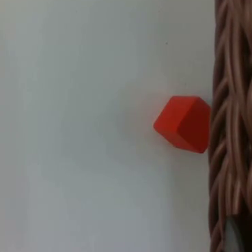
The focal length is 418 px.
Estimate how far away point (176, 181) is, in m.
0.33
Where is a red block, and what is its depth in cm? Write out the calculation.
Pixel: (183, 124)
Opposite edges: (180, 148), (183, 96)
Size in the image = sqrt((183 - 180)**2 + (148 - 96)**2) = 52 px
True size ~ 3.9 cm
Depth = focal length * true size / size in the image = 418 * 3.9 / 52 = 31.4 cm
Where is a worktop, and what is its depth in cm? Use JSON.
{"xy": [22, 129], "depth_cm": 27.4}
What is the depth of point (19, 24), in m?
0.27
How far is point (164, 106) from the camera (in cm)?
31.9
